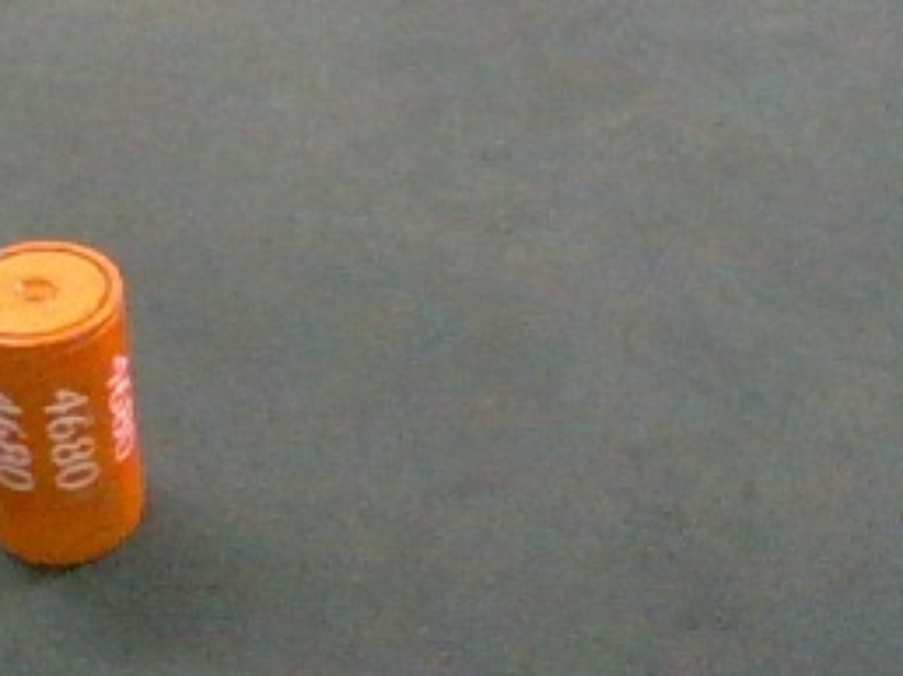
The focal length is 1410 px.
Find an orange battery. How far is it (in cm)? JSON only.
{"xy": [43, 341], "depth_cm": 35.8}
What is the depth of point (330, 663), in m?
0.372
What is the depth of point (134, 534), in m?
0.410
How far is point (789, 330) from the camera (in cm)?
50.7
